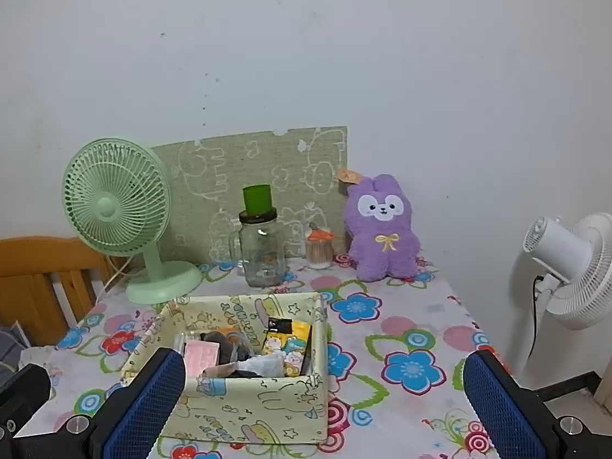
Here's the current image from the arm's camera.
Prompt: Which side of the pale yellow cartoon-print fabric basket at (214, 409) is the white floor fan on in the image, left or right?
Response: Right

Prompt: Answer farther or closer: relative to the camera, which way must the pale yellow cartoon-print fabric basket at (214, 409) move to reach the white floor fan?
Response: Farther

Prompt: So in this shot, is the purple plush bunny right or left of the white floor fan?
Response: Left

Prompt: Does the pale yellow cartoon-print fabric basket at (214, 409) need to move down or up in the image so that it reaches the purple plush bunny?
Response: Up

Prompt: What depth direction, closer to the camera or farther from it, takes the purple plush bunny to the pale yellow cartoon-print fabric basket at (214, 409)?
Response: Closer

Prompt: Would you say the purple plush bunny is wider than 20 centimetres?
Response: No

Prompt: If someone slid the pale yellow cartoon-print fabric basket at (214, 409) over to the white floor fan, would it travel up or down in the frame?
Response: Up

